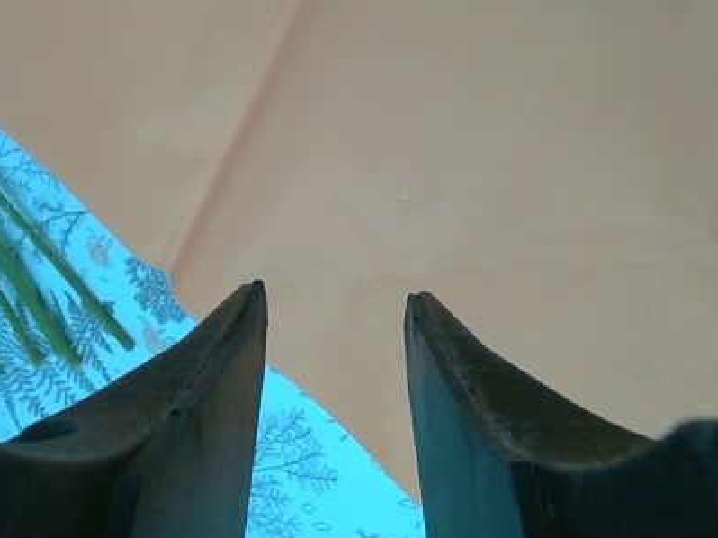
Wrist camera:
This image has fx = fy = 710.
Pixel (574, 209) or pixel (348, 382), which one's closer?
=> pixel (574, 209)
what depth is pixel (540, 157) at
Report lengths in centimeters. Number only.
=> 26.6
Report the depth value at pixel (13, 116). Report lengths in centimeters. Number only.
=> 39.0
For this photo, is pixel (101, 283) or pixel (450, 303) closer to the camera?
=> pixel (450, 303)
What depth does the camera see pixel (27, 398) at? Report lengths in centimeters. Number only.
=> 45.9
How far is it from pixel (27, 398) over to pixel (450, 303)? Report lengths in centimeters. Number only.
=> 30.6
